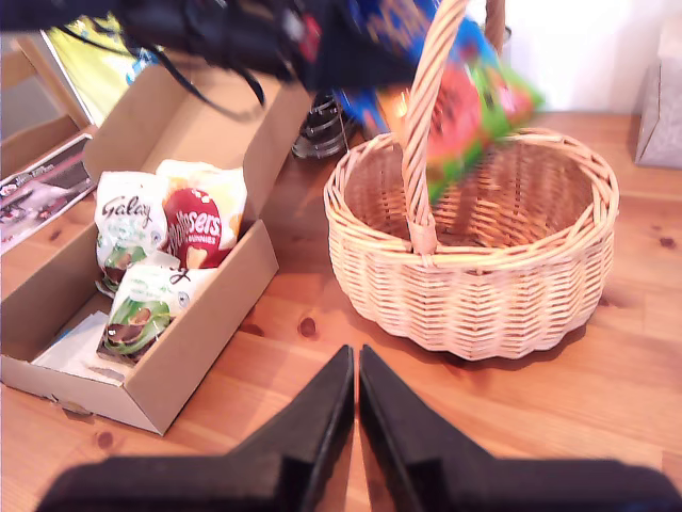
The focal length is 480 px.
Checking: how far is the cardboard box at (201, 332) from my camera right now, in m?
0.398 m

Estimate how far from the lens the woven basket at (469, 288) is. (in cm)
31.1 cm

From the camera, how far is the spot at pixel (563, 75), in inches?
24.7 in

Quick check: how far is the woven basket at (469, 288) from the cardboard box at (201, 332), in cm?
22.1 cm

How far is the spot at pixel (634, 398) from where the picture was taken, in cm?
33.1 cm

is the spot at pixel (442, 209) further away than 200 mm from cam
yes

